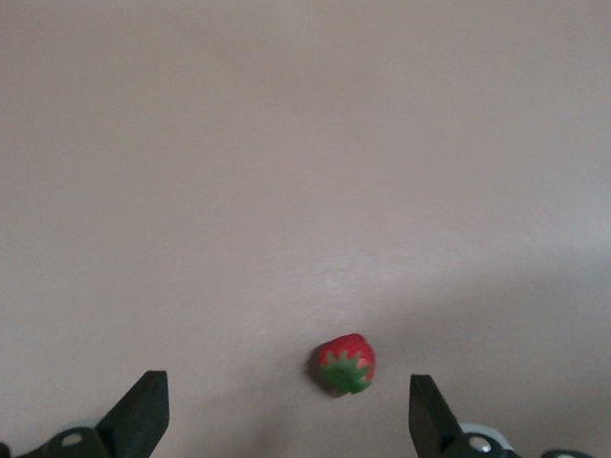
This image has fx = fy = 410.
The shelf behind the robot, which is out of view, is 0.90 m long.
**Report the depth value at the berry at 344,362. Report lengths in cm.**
Looks like 21.3 cm.

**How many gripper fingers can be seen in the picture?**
Two

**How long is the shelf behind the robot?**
The shelf behind the robot is 0.90 m long.

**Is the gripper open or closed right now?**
It's open

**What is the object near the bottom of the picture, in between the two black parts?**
A strawberry, possibly a toy

